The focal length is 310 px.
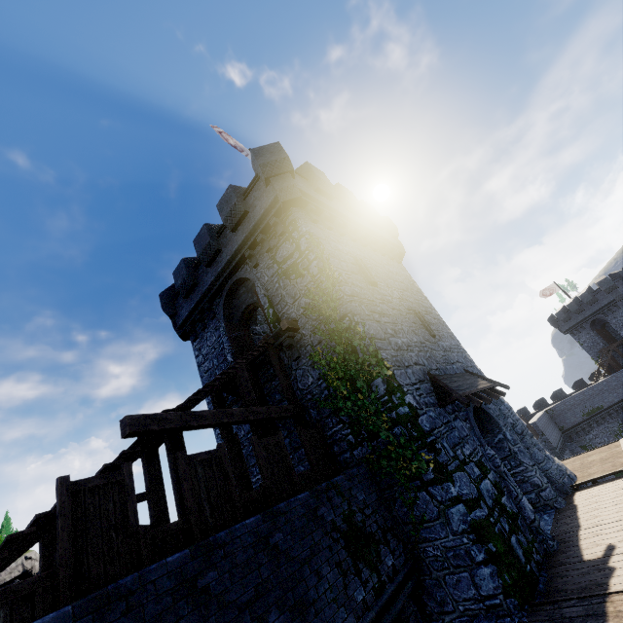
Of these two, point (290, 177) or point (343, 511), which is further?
point (290, 177)

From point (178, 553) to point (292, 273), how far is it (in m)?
9.53

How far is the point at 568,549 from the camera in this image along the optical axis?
27.9 ft

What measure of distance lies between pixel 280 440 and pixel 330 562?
307cm

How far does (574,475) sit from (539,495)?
2929 mm

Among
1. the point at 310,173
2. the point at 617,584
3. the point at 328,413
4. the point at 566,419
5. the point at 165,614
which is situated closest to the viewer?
the point at 165,614

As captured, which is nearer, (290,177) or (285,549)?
(285,549)

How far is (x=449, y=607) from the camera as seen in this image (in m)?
7.64

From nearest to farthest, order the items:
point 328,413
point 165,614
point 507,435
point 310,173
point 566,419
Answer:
point 165,614 → point 328,413 → point 507,435 → point 310,173 → point 566,419

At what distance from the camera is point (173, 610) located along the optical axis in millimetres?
4254

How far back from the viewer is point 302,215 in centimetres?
1305

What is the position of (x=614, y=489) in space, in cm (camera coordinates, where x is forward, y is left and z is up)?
(1072, -1043, -611)

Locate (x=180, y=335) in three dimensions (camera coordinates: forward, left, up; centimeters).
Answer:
(1752, 736, -134)

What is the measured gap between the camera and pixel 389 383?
9.38 meters

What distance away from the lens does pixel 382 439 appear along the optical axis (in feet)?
30.4

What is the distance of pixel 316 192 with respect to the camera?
1487 centimetres

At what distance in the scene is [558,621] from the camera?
607 centimetres

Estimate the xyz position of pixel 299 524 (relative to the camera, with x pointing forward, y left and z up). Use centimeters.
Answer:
(647, 25, -442)

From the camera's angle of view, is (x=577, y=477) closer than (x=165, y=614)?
No

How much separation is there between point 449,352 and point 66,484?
14.2 m

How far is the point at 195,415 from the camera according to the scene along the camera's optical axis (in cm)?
758

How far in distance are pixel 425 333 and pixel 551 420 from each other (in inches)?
1265

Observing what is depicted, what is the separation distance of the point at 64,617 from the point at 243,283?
1299 centimetres
